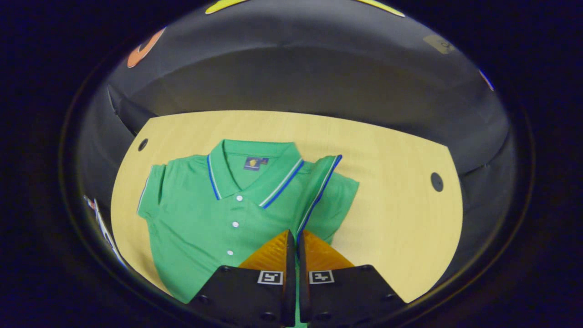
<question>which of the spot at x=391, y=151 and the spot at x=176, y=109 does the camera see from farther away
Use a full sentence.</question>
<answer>Comparing the spot at x=391, y=151 with the spot at x=176, y=109, the object at greater depth is the spot at x=176, y=109.</answer>
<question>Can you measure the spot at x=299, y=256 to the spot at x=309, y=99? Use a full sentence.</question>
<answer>Measured in 3D, the distance from the spot at x=299, y=256 to the spot at x=309, y=99 is 30cm.</answer>
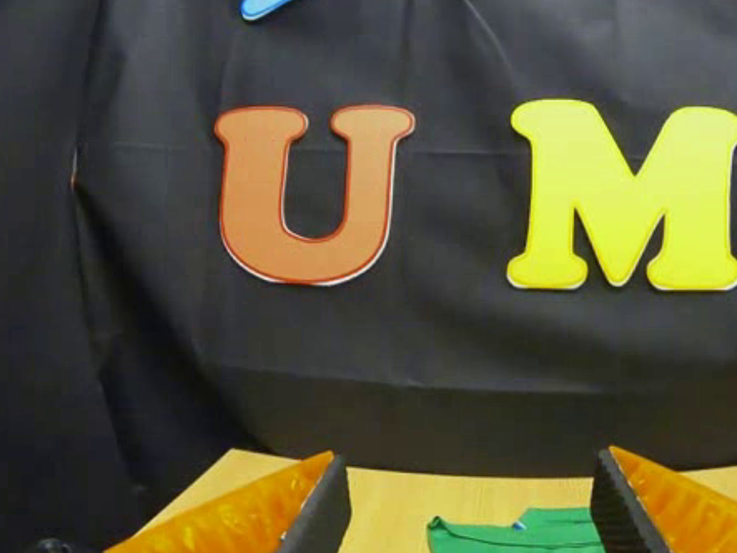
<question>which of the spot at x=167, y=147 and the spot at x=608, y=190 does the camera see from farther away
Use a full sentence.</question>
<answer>Comparing the spot at x=167, y=147 with the spot at x=608, y=190, the object at greater depth is the spot at x=167, y=147.</answer>
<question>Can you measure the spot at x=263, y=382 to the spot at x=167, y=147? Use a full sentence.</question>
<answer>Measured in 3D, the distance from the spot at x=263, y=382 to the spot at x=167, y=147 is 42cm.</answer>
